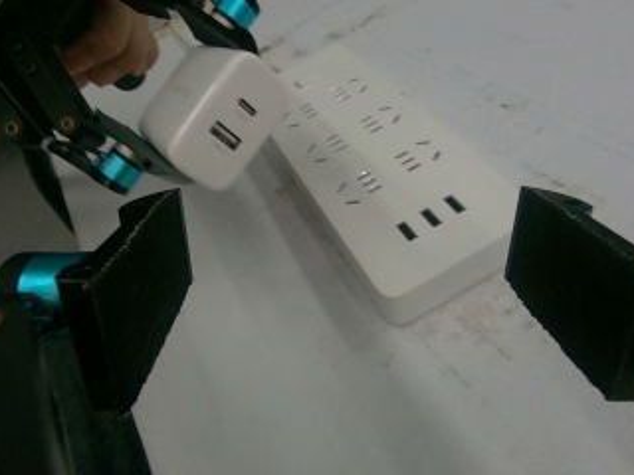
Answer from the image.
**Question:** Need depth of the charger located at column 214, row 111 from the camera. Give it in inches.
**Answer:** roughly 6.1 inches

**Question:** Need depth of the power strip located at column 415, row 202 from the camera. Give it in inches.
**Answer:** roughly 8.8 inches

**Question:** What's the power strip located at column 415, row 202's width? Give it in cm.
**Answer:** roughly 8.6 centimeters

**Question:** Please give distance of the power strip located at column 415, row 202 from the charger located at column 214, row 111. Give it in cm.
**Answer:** roughly 11.5 centimeters

